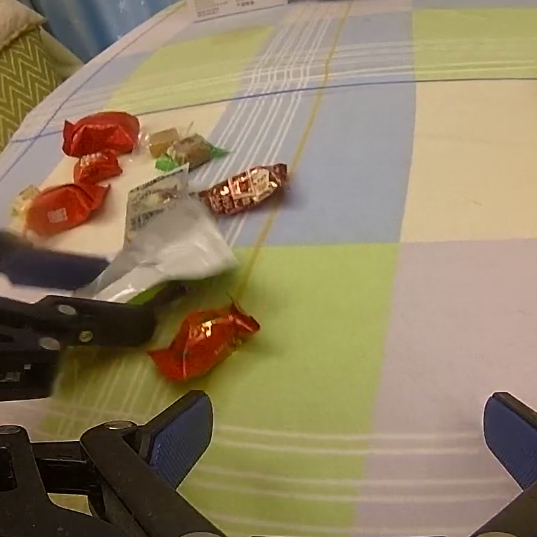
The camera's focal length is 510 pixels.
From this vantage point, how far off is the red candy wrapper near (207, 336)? ~7.8 in
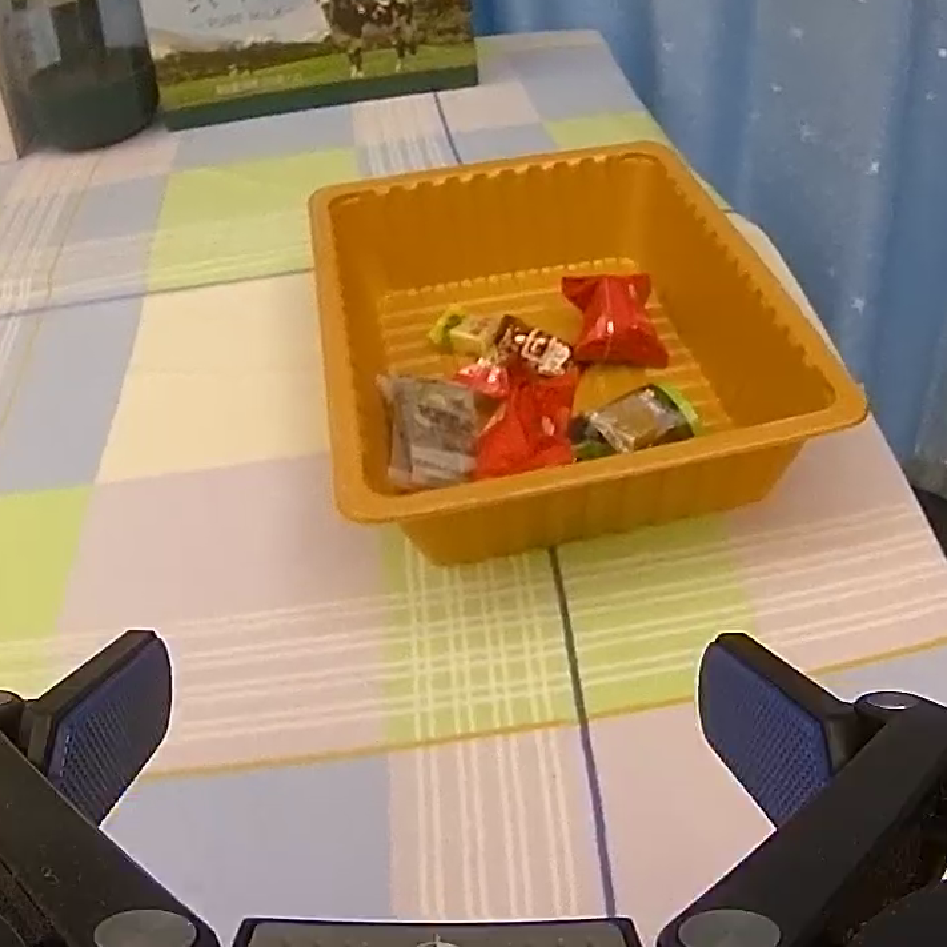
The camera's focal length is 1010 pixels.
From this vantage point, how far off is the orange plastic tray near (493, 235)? ~23.0 in
